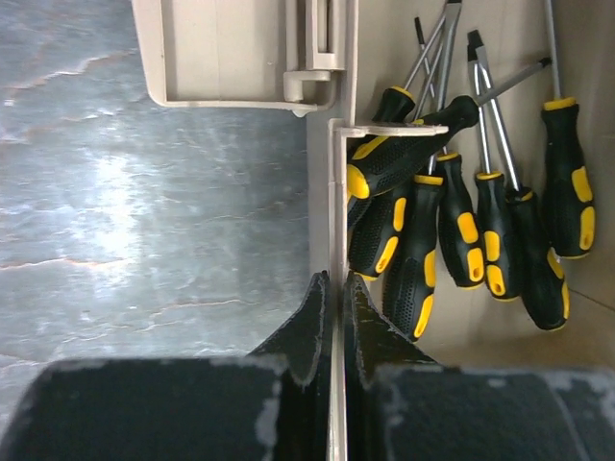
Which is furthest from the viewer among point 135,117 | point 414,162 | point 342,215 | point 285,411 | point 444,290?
point 444,290

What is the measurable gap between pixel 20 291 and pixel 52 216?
4.3 centimetres

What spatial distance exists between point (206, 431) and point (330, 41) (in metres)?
0.114

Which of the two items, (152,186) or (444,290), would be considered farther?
(444,290)

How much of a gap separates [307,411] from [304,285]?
20.7cm

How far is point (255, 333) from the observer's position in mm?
256

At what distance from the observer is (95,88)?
205 millimetres

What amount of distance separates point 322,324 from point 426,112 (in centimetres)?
16.3

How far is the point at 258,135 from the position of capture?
225 millimetres

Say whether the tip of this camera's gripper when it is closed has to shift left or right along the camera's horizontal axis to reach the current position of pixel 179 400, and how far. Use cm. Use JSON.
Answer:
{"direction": "left", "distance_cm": 2.2}

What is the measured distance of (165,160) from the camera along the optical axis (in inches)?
8.66

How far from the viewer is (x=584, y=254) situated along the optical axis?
209 mm

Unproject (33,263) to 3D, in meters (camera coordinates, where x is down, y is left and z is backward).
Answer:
(0.017, 0.137, -0.221)

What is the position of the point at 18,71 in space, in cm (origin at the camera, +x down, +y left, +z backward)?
(-7.1, 12.8, -19.8)

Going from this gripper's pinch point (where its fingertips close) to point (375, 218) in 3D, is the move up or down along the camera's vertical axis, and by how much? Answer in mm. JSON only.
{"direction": "up", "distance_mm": 25}

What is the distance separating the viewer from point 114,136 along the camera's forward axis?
0.213 m

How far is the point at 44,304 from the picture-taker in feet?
0.747

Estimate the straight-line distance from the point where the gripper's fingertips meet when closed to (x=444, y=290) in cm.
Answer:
11.9

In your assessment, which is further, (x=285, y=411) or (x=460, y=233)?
(x=460, y=233)

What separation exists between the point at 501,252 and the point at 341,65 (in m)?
0.152

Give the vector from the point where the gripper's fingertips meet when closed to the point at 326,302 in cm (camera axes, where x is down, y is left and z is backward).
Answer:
(0.1, 0.7, 3.4)

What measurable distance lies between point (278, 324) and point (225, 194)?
8.6 centimetres

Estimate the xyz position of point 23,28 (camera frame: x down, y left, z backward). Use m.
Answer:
(-0.089, 0.124, -0.194)

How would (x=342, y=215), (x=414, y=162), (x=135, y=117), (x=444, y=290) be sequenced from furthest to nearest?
(x=444, y=290) → (x=135, y=117) → (x=414, y=162) → (x=342, y=215)

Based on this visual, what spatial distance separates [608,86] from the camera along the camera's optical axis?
20.1cm

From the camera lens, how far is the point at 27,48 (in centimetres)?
19.6

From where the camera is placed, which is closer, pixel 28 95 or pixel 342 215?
pixel 342 215
